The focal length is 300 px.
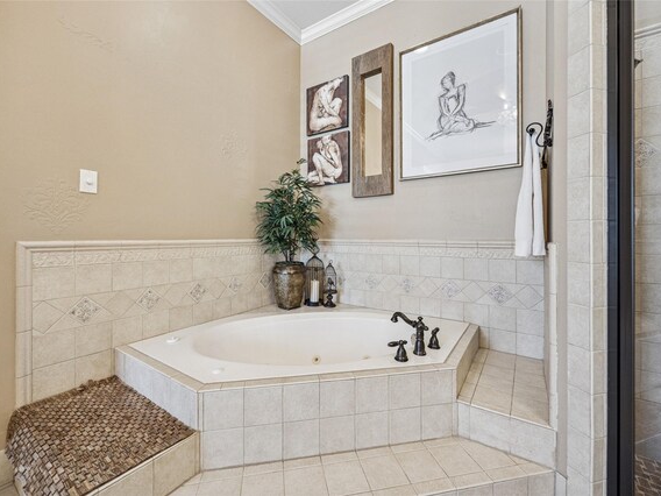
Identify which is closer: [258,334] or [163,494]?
[163,494]

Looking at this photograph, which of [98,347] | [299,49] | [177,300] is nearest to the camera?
[98,347]

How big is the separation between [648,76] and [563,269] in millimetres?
696

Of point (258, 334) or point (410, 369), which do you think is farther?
point (258, 334)

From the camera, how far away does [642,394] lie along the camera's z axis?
1.03 metres

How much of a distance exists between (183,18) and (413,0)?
161cm

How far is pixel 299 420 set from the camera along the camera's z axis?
4.01ft

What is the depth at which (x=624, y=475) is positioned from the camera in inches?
37.6

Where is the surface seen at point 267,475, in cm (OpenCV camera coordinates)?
(-24, 85, 114)

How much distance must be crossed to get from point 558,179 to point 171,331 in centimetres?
210

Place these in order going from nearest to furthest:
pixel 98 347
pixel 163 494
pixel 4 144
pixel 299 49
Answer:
pixel 163 494 → pixel 4 144 → pixel 98 347 → pixel 299 49

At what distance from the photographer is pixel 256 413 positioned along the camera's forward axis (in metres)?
1.19

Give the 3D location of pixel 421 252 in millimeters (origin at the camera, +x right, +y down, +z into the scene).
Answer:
(667, 30, 2225)

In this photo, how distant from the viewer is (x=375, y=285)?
2.42 metres

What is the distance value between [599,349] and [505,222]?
111 centimetres

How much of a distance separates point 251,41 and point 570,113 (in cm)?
228

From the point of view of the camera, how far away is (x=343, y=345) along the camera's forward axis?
2.12 m

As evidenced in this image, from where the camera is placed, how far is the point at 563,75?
3.52 ft

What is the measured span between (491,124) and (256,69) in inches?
70.5

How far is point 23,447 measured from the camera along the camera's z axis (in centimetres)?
112

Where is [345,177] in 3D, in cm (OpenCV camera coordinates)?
(12, -59, 255)

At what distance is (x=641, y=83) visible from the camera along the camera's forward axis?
992 mm
